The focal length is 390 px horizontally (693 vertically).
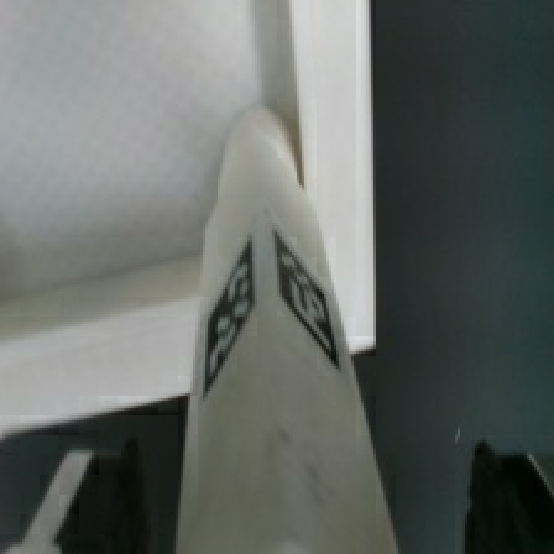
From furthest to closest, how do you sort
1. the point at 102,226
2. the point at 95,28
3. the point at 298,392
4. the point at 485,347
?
the point at 485,347, the point at 102,226, the point at 95,28, the point at 298,392

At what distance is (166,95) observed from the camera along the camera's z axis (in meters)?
0.170

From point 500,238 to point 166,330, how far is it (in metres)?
0.165

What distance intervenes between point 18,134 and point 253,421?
0.517ft

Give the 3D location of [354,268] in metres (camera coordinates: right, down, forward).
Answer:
(0.032, -0.001, 0.167)

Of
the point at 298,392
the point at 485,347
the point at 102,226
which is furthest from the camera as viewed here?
the point at 485,347

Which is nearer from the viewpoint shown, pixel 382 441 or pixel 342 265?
pixel 342 265

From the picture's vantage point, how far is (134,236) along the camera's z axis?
186mm

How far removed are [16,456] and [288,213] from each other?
190mm

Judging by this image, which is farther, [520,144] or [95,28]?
[520,144]

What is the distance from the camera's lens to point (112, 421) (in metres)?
0.215

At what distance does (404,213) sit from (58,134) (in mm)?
161

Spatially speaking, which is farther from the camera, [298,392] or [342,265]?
[342,265]

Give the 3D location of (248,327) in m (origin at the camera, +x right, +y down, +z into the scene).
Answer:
(-0.007, 0.007, 0.086)

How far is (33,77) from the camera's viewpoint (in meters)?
0.166

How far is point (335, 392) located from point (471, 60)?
13.2 centimetres

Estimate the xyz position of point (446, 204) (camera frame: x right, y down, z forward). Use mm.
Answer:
(81, -19, 193)

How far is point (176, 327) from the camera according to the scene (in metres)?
0.171

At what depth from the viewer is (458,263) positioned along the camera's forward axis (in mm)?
201

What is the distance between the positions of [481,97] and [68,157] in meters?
0.188

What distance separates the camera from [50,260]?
18.7 cm

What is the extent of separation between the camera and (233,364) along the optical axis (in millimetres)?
86

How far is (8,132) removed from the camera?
0.563ft
